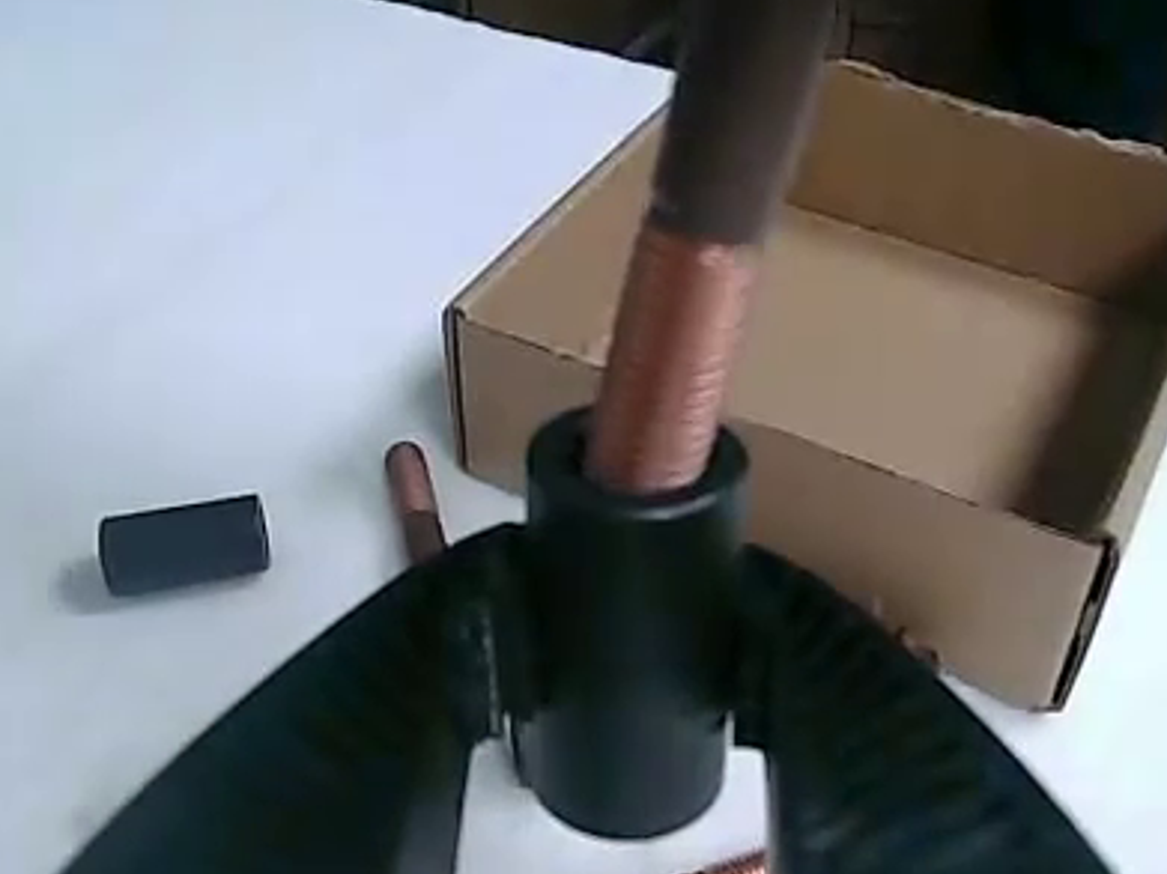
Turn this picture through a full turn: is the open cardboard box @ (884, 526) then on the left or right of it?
Right
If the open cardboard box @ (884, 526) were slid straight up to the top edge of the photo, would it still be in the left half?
No
